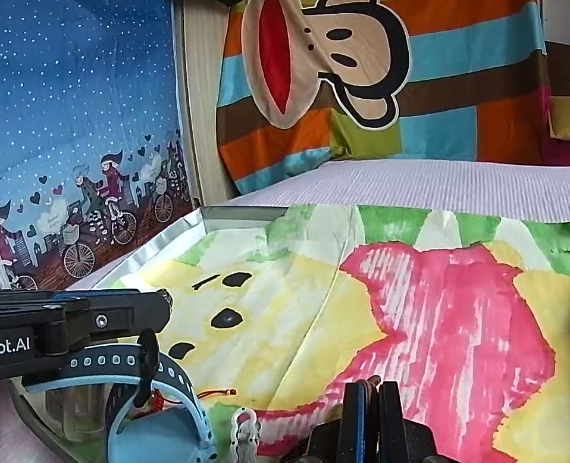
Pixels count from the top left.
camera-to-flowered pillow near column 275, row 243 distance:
no flowered pillow in this image
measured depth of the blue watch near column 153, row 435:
14.5 centimeters
